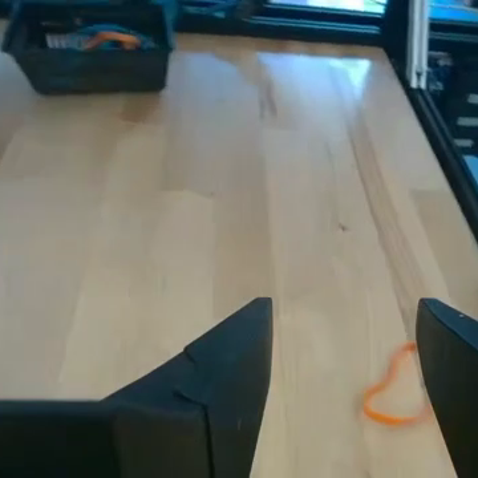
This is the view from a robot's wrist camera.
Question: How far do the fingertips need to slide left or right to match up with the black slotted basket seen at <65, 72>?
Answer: 250 mm to the left

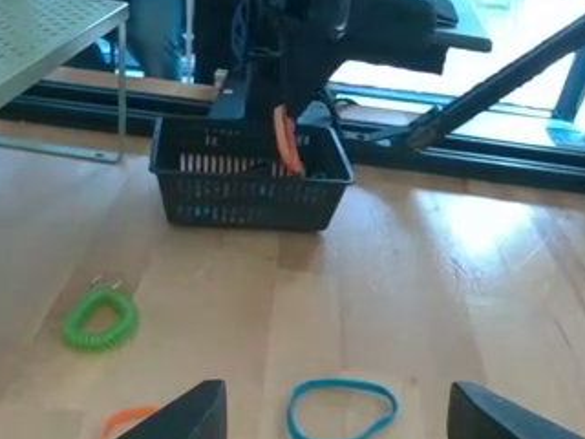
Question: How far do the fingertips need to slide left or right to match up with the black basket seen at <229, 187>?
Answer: 51 mm to the left

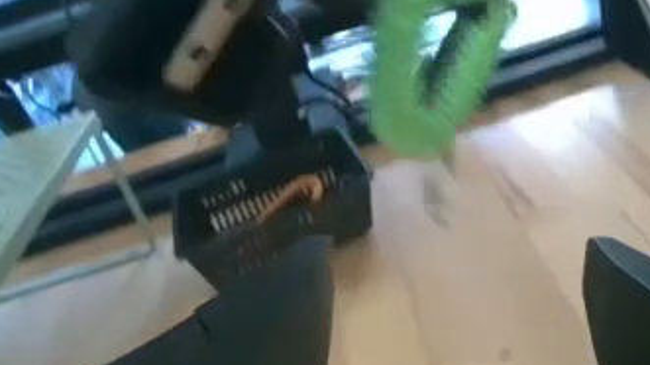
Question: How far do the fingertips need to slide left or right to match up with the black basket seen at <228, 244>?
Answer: 135 mm to the left

